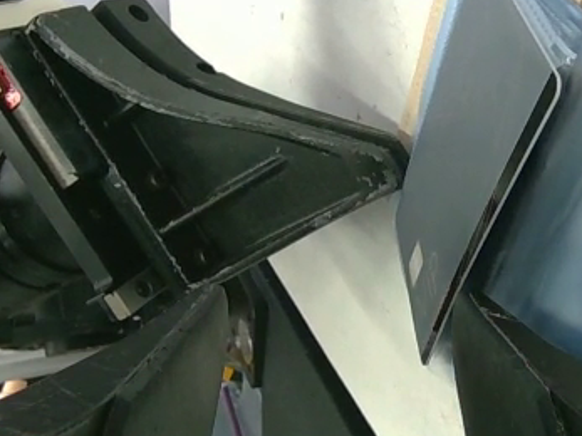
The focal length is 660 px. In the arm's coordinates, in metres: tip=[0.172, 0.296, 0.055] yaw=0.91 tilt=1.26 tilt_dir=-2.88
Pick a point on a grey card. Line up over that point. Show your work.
Grey card: pixel (495, 94)
Where the gripper would land: (464, 282)
Gap right in the picture ≈ 0.005 m
Gap up in the picture ≈ 0.046 m
Picture right, in the arm's axes = (cos(yaw), sin(yaw)) = (cos(0.91), sin(0.91)) = (0.614, 0.790)
Picture up, in the arm's axes = (-sin(yaw), cos(yaw)) = (-0.790, 0.614)
Move = gap right · picture right + gap up · picture up = 0.005 · (0.614, 0.790) + 0.046 · (-0.790, 0.614) = (-0.033, 0.032) m
New position = tip + move = (0.172, 0.296) + (-0.033, 0.032) = (0.139, 0.328) m
Length of the move = √((-0.033)² + 0.032²) = 0.046 m
Lined up before moving (within 0.02 m)? 0.046 ≥ 0.02, so no
